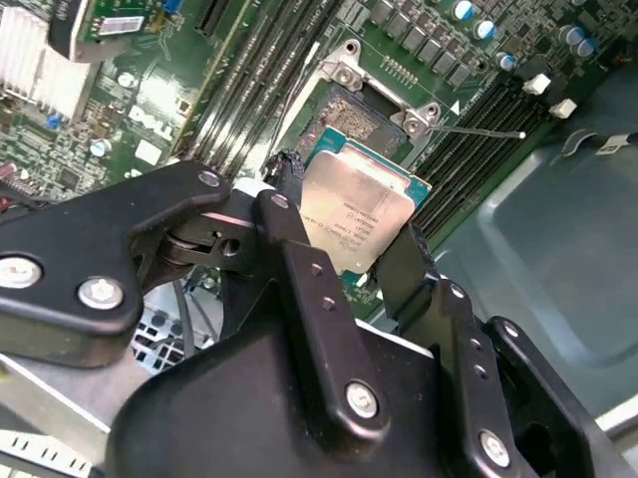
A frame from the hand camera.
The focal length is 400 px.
**Give the depth of the spot at (252, 437) relative to the camera. Measure in centimeters. Return JSON.**
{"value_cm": 5.7}

**How far into the scene is the spot at (260, 393), counting from the camera (centimeters)? Return JSON.**
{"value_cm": 6.3}

**Quick one: depth of the spot at (186, 325) (centimeters)? Return JSON.**
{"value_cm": 25.0}

